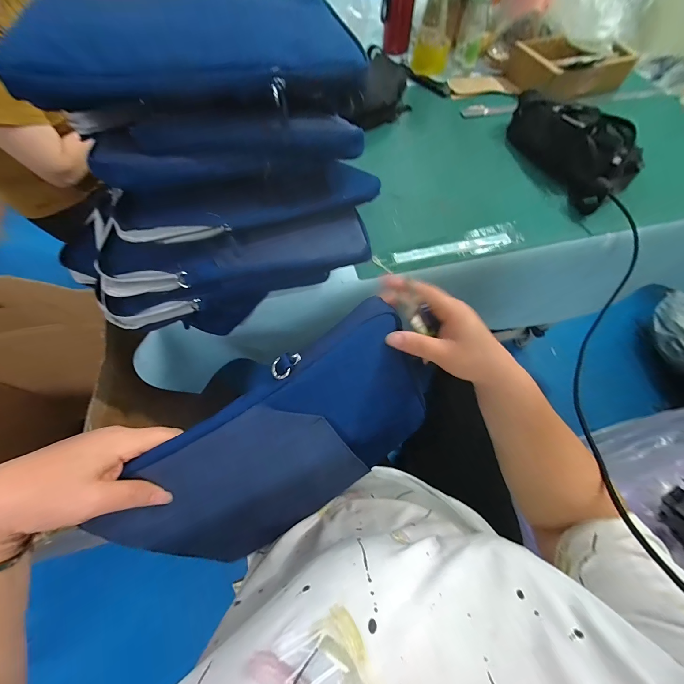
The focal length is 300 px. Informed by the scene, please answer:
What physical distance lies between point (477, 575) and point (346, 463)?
0.166 m

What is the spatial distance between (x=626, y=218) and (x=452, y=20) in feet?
2.388

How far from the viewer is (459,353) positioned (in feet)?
0.899

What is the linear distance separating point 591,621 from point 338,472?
240 millimetres

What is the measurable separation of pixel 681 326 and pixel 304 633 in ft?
5.159

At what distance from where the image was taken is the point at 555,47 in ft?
2.449

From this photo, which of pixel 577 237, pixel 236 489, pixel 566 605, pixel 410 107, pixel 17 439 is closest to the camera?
pixel 566 605

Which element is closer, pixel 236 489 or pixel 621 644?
pixel 621 644

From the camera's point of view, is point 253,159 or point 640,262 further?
point 640,262

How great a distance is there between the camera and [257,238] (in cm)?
37.5

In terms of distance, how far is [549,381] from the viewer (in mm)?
1298

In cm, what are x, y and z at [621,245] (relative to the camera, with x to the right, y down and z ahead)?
(49.9, -17.2, 52.7)

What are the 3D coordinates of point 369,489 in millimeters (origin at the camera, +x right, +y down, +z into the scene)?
(39, 207, 416)

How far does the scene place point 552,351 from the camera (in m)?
1.212

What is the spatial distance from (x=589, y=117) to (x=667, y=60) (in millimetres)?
1442

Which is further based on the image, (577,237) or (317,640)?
(577,237)

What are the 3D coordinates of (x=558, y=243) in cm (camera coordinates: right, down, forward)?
(42.2, -19.2, 57.7)

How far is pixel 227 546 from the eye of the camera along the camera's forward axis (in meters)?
0.339

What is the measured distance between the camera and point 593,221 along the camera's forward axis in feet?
1.817

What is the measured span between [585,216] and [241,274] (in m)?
0.624

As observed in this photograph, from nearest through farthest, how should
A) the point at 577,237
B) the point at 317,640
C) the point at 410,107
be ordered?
the point at 317,640 → the point at 577,237 → the point at 410,107

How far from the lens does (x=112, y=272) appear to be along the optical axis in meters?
0.343

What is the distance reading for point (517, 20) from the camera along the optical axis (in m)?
0.732
